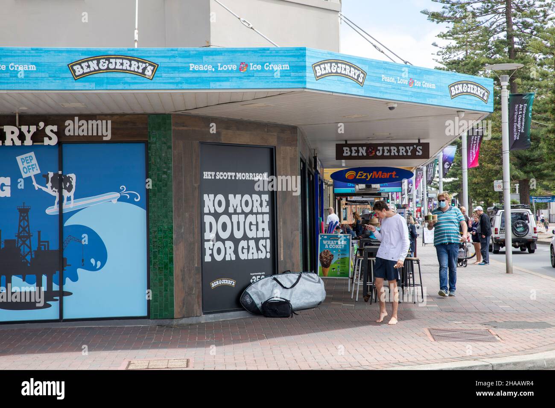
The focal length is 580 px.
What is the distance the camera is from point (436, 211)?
11.4 m

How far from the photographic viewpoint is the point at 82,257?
8.57 meters

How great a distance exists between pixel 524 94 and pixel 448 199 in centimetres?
812

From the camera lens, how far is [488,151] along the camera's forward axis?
49281mm

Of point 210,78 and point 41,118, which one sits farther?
point 41,118

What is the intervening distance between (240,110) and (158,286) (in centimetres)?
288

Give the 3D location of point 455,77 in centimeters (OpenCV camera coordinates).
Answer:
(278, -197, 899)

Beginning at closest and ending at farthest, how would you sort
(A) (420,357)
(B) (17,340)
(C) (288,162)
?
(A) (420,357) → (B) (17,340) → (C) (288,162)

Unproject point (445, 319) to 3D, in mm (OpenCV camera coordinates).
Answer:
(2497, 1727, 8578)

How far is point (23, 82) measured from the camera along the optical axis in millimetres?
6953

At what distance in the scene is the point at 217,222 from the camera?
902 cm

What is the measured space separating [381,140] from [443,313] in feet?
17.7

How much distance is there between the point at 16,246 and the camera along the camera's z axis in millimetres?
8516

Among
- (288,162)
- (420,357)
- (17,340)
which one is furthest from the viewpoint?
(288,162)

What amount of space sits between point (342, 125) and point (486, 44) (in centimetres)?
3003

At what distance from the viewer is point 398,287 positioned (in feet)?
38.6

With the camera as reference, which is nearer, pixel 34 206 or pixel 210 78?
pixel 210 78

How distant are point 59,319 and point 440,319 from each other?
5.64 m

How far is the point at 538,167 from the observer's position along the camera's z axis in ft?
131

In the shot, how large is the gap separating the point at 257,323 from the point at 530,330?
3780mm

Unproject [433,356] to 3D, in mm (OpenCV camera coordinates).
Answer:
(1710, 1673, 6328)

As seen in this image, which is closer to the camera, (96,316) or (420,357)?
(420,357)

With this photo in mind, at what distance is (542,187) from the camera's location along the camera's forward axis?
6341 cm
